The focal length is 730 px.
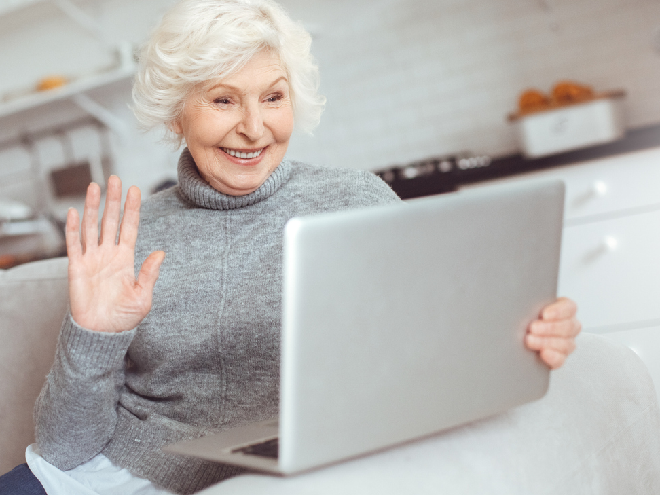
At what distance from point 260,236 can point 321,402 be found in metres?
0.63

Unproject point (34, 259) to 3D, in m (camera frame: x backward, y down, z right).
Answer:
(-3.06, 0.05, -1.25)

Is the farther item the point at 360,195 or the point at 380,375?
the point at 360,195

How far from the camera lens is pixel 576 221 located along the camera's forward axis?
7.03 ft

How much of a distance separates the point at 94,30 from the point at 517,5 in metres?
1.99

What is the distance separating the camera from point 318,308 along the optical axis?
645mm

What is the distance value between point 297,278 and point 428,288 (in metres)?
0.14

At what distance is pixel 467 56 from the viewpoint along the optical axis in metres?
2.78

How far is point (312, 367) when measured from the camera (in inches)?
25.7

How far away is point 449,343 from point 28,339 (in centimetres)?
111

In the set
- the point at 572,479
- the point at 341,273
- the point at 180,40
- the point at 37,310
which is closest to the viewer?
the point at 341,273

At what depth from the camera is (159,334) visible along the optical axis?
1.22 m

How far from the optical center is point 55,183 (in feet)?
11.6

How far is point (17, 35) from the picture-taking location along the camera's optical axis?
3.70 m

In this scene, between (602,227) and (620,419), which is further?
(602,227)

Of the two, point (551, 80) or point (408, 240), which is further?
point (551, 80)

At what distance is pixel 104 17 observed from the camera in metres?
3.47

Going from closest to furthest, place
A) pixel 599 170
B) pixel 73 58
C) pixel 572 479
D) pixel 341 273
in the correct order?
pixel 341 273
pixel 572 479
pixel 599 170
pixel 73 58

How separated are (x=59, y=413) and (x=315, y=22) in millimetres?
2314

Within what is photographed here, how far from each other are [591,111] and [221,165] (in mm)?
1384

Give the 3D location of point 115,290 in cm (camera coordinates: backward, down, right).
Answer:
(-102, 6, -30)

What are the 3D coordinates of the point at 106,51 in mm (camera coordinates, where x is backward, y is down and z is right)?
(-3499, -954, -1084)

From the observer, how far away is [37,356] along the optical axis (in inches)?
59.3
